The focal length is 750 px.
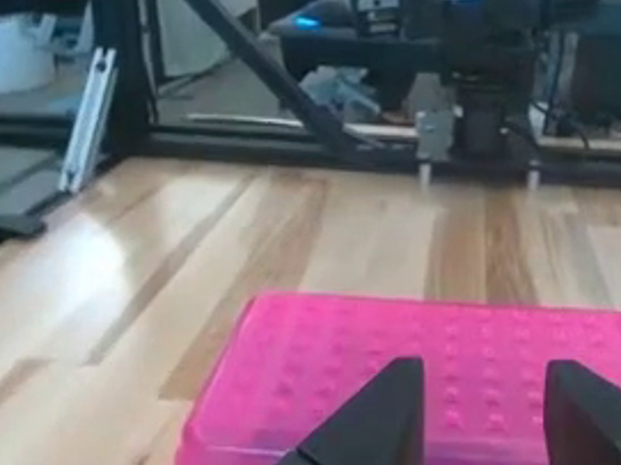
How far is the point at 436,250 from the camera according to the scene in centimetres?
58.1

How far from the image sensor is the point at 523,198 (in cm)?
69.2

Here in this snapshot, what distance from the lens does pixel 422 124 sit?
0.747 meters

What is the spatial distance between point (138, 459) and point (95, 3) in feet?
1.681

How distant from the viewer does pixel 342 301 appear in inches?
14.66

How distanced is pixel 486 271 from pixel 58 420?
0.305m

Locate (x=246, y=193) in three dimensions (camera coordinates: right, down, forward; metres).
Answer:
(-0.056, -0.035, 0.708)

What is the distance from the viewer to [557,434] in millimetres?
93

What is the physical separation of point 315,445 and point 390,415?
11mm

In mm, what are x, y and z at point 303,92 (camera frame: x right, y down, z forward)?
(-4, -139, 758)

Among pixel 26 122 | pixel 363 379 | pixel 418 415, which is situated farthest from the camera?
pixel 26 122

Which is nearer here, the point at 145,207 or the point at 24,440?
the point at 24,440

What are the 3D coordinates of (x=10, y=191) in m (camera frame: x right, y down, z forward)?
(-0.263, -0.036, 0.709)

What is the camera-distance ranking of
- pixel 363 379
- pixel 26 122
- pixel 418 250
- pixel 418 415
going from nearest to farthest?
pixel 418 415 < pixel 363 379 < pixel 418 250 < pixel 26 122

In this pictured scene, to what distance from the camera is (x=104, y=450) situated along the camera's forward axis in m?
0.371

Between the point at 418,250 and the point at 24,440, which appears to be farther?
the point at 418,250

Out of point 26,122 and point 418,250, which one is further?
point 26,122

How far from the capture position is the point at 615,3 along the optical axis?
1112 mm

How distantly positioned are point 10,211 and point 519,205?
0.440 meters

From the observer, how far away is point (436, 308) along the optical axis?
36.4 centimetres

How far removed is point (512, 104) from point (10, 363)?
0.498m

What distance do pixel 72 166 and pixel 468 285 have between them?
1.295 feet

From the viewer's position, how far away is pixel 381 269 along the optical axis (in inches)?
21.69
